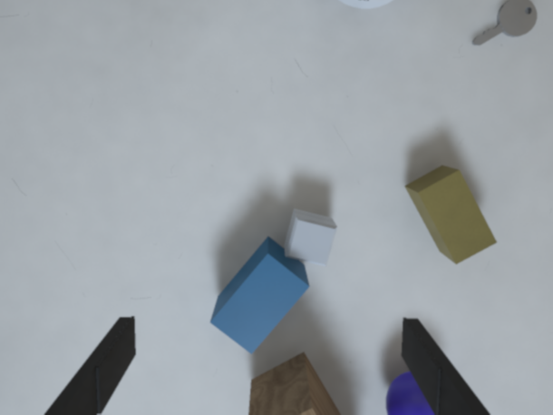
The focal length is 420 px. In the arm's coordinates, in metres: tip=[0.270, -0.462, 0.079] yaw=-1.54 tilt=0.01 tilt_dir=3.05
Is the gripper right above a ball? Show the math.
Ball: at (406, 397)
Going straight down, the gripper lands at: (269, 236)
Error right in the picture: about 0.080 m
Error up in the picture: about -0.088 m
Picture right, in the arm's axes = (cos(yaw), sin(yaw)) = (cos(-1.54), sin(-1.54)) = (0.031, -1.000)
Picture up, in the arm's axes = (-sin(yaw), cos(yaw)) = (1.000, 0.031)
Move = error right * picture right + error up * picture up = 0.080 * (0.031, -1.000) + (-0.088) * (1.000, 0.031) = (-0.086, -0.083) m
Target = tip + move = (0.270, -0.462) + (-0.086, -0.083) = (0.184, -0.545) m
Distance to move = sqrt((-0.086)^2 + (-0.083)^2) = 0.120 m
Lined up (within 0.02 m)? 0.120 >= 0.02, so no
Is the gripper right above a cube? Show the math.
Cube: at (310, 237)
Going straight down, the gripper lands at: (269, 236)
Error right in the picture: about 0.023 m
Error up in the picture: about 0.006 m
Picture right, in the arm's axes = (cos(yaw), sin(yaw)) = (cos(-1.54), sin(-1.54)) = (0.031, -1.000)
Picture up, in the arm's axes = (-sin(yaw), cos(yaw)) = (1.000, 0.031)
Move = error right * picture right + error up * picture up = 0.023 * (0.031, -1.000) + 0.006 * (1.000, 0.031) = (0.007, -0.023) m
Target = tip + move = (0.270, -0.462) + (0.007, -0.023) = (0.277, -0.485) m
Distance to move = sqrt(0.007^2 + (-0.023)^2) = 0.024 m
Lined up (within 0.02 m)? 0.024 >= 0.02, so no
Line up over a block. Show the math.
Block: at (259, 295)
Going straight down, the gripper lands at: (269, 236)
Error right in the picture: about -0.006 m
Error up in the picture: about -0.023 m
Picture right, in the arm's axes = (cos(yaw), sin(yaw)) = (cos(-1.54), sin(-1.54)) = (0.031, -1.000)
Picture up, in the arm's axes = (-sin(yaw), cos(yaw)) = (1.000, 0.031)
Move = error right * picture right + error up * picture up = -0.006 * (0.031, -1.000) + (-0.023) * (1.000, 0.031) = (-0.023, 0.005) m
Target = tip + move = (0.270, -0.462) + (-0.023, 0.005) = (0.247, -0.457) m
Distance to move = sqrt((-0.023)^2 + 0.005^2) = 0.024 m
Lined up to begin with (within 0.02 m)? 0.024 >= 0.02, so no
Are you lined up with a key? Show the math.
Key: at (511, 20)
Going straight down, the gripper lands at: (269, 236)
Error right in the picture: about 0.141 m
Error up in the picture: about 0.131 m
Picture right, in the arm's axes = (cos(yaw), sin(yaw)) = (cos(-1.54), sin(-1.54)) = (0.031, -1.000)
Picture up, in the arm's axes = (-sin(yaw), cos(yaw)) = (1.000, 0.031)
Move = error right * picture right + error up * picture up = 0.141 * (0.031, -1.000) + 0.131 * (1.000, 0.031) = (0.135, -0.137) m
Target = tip + move = (0.270, -0.462) + (0.135, -0.137) = (0.405, -0.599) m
Distance to move = sqrt(0.135^2 + (-0.137)^2) = 0.192 m
Lined up (within 0.02 m)? 0.192 >= 0.02, so no
